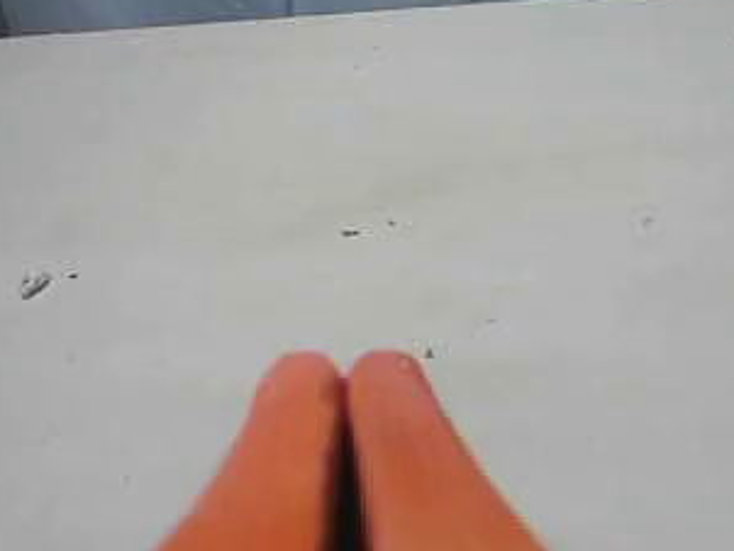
Operator: Out of the spot at pixel 42,132 and the spot at pixel 179,1, which is closer in?
Robot: spot at pixel 42,132
Operator: What's the 3D distance the spot at pixel 42,132 to the spot at pixel 179,1, in cm? Just the number.
Robot: 19.5
Operator: What's the distance from my viewpoint to the spot at pixel 37,71, in cm? Just the number.
Robot: 67.6
Operator: Does the spot at pixel 327,274 appear closer to the camera than the spot at pixel 171,179 in this picture?
Robot: yes
Operator: The spot at pixel 171,179 from the spot at pixel 37,71, distance, in cm? Just the number.
Robot: 16.8
Operator: How far off is the spot at pixel 732,6 from whoever took this picture, in cm? Just the number.
Robot: 65.9
